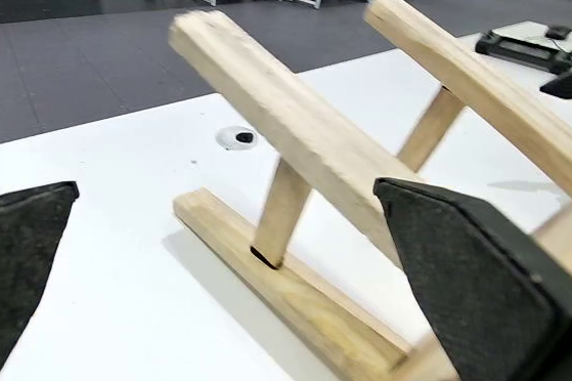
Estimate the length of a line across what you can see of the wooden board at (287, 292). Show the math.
True size ~ 22.0 cm
Edge pixels: (176, 199), (387, 376)
Apparent size = sqrt((387 - 176)**2 + (376 - 199)**2) = 275 px
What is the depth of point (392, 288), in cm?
26.6
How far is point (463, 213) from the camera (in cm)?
6.3
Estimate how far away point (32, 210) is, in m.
0.08
